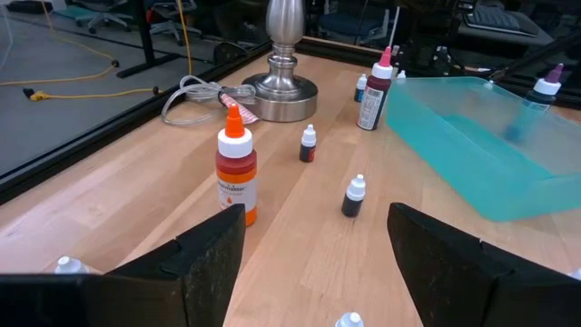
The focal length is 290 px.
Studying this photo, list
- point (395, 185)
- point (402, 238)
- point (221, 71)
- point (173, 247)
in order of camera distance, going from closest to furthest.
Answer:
point (173, 247) → point (402, 238) → point (395, 185) → point (221, 71)

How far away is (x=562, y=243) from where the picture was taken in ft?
0.994

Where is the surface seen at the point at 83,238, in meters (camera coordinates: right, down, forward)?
(-0.187, 0.063, 0.259)

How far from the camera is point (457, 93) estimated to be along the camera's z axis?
512 mm

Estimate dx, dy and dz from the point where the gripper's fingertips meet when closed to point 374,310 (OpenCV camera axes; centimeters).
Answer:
(5.4, 9.3, 12.0)

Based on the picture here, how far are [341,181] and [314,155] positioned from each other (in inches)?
2.28

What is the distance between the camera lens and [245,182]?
9.81 inches

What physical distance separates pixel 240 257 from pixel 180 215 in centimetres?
21.6

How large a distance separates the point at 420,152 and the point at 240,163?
0.283 metres

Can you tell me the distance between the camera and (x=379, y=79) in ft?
1.336

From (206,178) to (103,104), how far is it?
8.073 ft

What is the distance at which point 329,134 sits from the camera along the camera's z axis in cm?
43.9

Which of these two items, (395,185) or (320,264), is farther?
(395,185)

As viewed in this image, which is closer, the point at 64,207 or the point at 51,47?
the point at 64,207

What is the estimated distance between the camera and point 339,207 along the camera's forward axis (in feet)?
1.043

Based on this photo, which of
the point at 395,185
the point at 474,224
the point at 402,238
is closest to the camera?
the point at 402,238

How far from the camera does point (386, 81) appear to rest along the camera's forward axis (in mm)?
410

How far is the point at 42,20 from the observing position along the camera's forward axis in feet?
12.549

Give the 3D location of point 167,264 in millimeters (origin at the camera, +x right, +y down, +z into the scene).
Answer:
(-26, 20, 60)

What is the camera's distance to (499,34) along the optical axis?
831mm

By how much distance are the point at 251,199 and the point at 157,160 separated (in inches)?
6.33

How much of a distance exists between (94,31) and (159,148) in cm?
425.3

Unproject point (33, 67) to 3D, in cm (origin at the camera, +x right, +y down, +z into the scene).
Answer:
(-244.6, -93.5, 273.7)

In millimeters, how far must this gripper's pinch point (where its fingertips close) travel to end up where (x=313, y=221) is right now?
193

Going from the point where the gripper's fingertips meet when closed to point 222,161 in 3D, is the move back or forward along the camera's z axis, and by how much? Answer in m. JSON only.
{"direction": "forward", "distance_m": 0.128}

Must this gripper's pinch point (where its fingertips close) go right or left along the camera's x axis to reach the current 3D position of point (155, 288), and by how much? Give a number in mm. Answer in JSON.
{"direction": "left", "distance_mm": 33}

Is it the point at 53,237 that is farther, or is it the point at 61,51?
the point at 61,51
